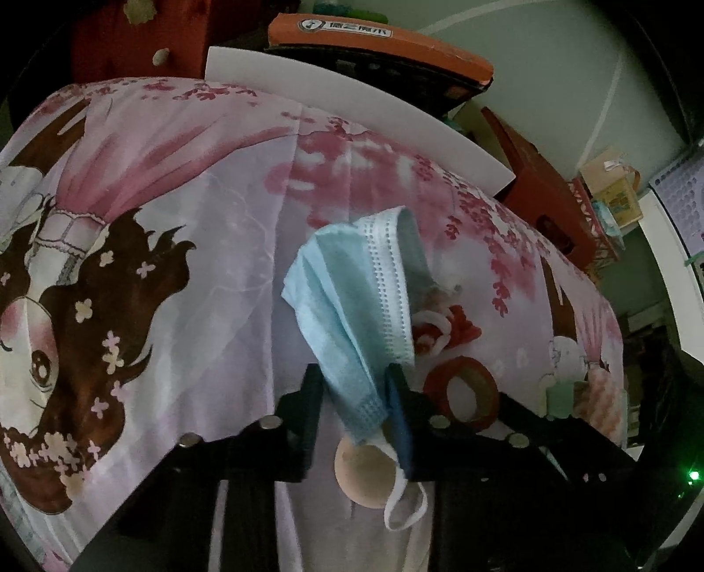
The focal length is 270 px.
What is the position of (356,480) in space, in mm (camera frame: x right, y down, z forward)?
(3, 87, 112)

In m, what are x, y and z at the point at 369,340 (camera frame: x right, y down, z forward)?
(0.008, 0.016, 0.113)

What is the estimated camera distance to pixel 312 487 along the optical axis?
0.347ft

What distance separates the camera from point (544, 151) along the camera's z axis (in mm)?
469

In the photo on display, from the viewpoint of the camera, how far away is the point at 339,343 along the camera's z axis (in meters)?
0.113

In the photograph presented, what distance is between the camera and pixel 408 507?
118mm

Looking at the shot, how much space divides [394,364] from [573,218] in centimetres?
51.2

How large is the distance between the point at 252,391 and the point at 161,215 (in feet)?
0.366

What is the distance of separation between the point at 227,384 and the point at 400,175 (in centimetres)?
21.2

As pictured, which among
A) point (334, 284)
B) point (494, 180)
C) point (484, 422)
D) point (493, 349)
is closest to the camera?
point (334, 284)

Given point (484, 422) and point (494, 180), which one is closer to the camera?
point (484, 422)

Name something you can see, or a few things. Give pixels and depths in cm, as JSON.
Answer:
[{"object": "printed pink sheet", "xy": [175, 219], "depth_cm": 12.5}, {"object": "beige round puff", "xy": [364, 471], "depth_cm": 11.4}, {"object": "blue face mask", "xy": [352, 308], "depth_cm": 11.1}]

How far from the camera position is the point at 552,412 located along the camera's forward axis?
0.191 m

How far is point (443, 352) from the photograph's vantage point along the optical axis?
0.544 feet

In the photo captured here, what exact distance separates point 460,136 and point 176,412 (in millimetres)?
348

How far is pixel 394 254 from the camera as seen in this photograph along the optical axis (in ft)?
0.334

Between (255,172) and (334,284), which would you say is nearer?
(334,284)

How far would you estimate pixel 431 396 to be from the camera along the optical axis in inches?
5.73
